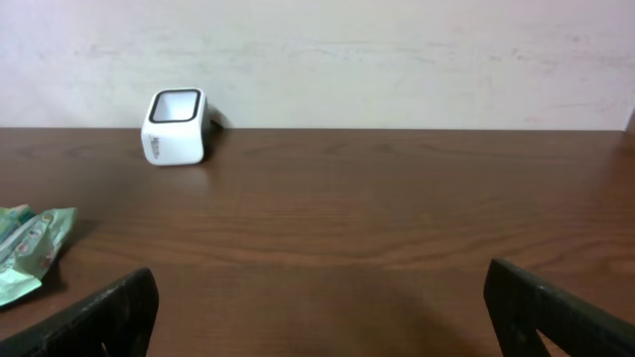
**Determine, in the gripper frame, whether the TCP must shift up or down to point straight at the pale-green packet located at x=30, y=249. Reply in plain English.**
To aim directly at the pale-green packet located at x=30, y=249, the end effector must shift, in its own frame, down.

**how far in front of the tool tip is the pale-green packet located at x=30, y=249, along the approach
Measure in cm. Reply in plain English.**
Counting only the direction the gripper points, the pale-green packet located at x=30, y=249 is ahead of the jaw tips by 17.1 centimetres.

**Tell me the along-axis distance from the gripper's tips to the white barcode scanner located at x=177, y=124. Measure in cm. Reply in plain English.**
The white barcode scanner located at x=177, y=124 lies ahead of the gripper tips, along the gripper axis, by 38.7 centimetres.

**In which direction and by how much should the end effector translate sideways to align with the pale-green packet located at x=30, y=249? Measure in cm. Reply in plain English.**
The off-center distance of the pale-green packet located at x=30, y=249 from the gripper centerline is 26.9 centimetres left.

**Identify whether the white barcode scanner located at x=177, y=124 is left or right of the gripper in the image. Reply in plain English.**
To center on the white barcode scanner located at x=177, y=124, the arm must translate left.

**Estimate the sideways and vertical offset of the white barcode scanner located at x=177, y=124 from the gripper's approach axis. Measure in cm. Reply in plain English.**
To center the white barcode scanner located at x=177, y=124 on the tool axis, the gripper moves 20.4 centimetres left and 5.4 centimetres down.

